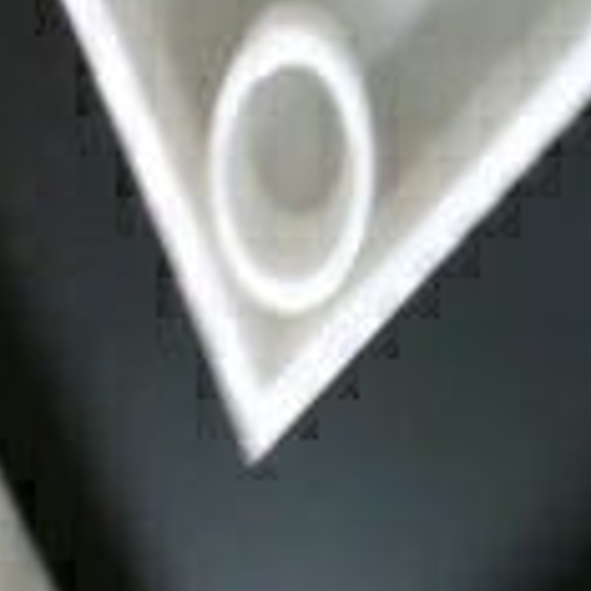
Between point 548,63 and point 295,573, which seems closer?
point 548,63

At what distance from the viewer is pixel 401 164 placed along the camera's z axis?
0.184 m

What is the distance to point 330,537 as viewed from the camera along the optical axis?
7.84 inches

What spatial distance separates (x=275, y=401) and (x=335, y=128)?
0.039 metres

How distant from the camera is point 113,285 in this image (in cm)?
19.1

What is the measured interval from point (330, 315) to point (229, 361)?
0.022 m

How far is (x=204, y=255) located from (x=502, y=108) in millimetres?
68

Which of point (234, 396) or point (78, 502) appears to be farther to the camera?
point (78, 502)

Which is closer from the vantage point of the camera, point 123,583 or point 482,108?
point 482,108

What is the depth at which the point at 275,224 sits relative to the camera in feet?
0.600

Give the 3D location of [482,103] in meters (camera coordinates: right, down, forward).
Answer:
(0.043, -0.025, 0.179)

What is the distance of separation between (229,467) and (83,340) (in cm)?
3.8

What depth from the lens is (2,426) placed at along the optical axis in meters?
0.198

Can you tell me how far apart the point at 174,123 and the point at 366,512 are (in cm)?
7.1

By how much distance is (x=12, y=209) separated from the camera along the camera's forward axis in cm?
18.9

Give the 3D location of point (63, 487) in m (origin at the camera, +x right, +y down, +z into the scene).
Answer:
(-0.056, 0.026, 0.200)

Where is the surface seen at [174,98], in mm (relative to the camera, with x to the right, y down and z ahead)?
(-27, -25, 181)

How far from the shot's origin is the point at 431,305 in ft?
0.621

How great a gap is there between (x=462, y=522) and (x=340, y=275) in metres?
0.059

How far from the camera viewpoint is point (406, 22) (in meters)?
0.179

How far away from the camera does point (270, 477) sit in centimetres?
19.7
